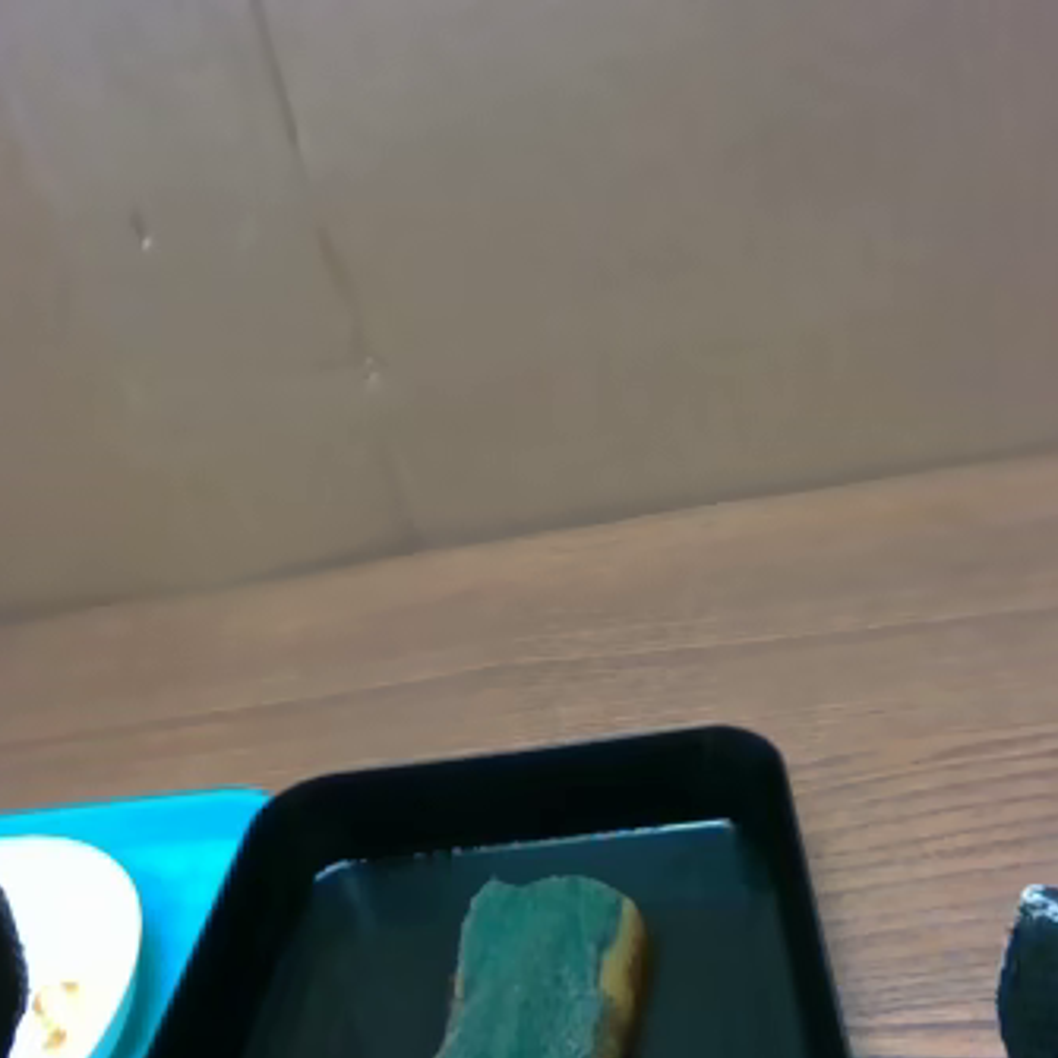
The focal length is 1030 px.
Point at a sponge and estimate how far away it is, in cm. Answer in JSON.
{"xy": [554, 936], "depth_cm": 30.0}
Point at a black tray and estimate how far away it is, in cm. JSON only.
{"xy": [301, 1031], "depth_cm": 32.0}
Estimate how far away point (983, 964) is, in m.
0.293
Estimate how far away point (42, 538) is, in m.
0.678
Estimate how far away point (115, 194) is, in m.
0.565
